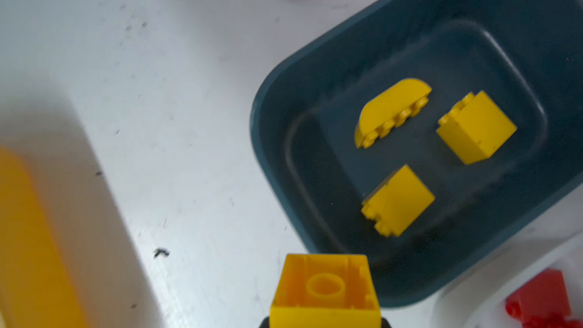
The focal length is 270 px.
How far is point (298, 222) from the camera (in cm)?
16.2
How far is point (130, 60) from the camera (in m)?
0.244
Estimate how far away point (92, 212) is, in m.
0.225
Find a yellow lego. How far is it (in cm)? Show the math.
Pixel: (476, 128)
Edges: (454, 105), (495, 150)
Size in the image = √((495 - 454)² + (150 - 105)²) = 61 px
Physical size ≈ 4.5 cm
Depth = focal length × physical size / size in the image = 270 × 4.5 / 61 = 19.9 cm
